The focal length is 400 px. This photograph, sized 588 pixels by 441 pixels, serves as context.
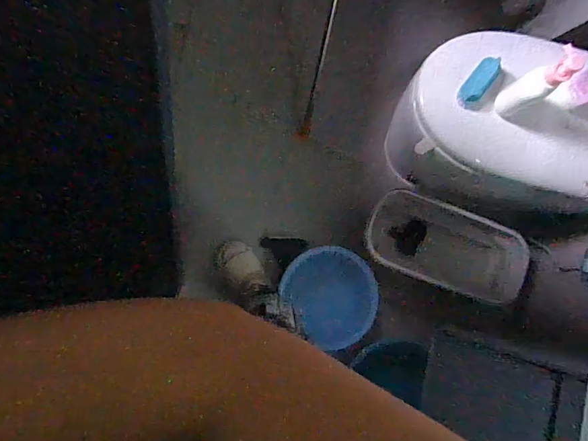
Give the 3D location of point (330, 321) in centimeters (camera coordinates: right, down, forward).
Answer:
(12.8, 33.1, 128.6)

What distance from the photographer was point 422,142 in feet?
3.595

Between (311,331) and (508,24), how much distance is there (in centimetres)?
130.9

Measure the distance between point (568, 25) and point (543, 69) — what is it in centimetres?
58.5

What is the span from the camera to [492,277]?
1406 millimetres

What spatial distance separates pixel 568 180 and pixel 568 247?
0.276 metres

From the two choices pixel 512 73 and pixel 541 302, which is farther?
pixel 541 302

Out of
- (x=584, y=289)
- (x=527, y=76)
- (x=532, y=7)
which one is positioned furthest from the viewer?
(x=532, y=7)

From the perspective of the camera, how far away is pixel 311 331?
1.272 metres

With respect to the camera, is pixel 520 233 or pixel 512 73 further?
pixel 520 233

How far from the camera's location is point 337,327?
1.279 metres

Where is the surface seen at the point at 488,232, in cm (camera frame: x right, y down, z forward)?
(67.3, 4.9, 138.6)

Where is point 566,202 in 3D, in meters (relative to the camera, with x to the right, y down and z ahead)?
(0.800, -0.048, 1.190)

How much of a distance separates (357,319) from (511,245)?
58.1 cm

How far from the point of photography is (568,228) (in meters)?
1.266

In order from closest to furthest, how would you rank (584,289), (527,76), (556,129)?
(527,76), (556,129), (584,289)

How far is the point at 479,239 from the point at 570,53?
0.699 metres

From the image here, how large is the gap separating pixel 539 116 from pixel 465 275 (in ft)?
1.907

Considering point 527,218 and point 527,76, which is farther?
point 527,218

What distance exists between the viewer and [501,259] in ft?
4.545

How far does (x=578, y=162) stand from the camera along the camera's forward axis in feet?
3.625

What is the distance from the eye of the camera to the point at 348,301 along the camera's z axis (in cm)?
128.9

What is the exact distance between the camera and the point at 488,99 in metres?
1.057
